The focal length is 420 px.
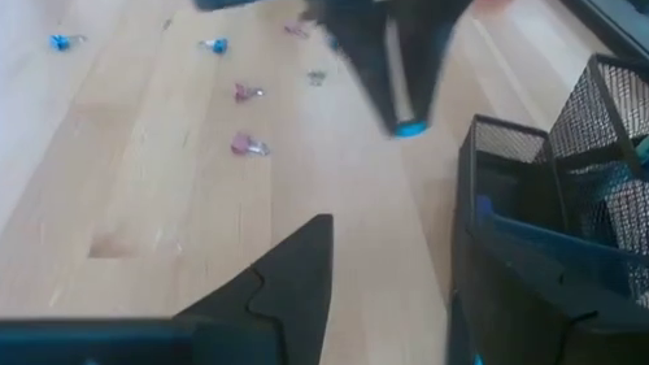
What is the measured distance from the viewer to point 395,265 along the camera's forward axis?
0.244 meters

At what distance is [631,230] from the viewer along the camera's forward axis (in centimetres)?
20.4

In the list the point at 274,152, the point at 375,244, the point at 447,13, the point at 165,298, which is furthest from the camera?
the point at 274,152

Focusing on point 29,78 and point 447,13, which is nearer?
point 447,13

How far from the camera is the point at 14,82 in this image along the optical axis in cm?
32.5

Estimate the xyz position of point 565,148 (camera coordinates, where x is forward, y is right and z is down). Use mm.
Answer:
(247, 148, -21)

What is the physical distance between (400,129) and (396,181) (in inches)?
3.06

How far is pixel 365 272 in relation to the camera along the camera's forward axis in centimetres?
24.0

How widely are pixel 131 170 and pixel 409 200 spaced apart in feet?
0.587

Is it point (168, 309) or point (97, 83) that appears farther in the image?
point (97, 83)

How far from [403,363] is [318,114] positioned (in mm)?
193

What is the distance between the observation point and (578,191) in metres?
0.233

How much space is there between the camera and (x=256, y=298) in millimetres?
65

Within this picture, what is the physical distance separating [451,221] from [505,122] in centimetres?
7.9

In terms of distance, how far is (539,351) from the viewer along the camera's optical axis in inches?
2.55

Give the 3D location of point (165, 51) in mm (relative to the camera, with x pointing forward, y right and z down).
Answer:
(373, -136, -114)

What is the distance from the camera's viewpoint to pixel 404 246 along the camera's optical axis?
253 millimetres

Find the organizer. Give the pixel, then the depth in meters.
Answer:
[591,183], 0.225 meters
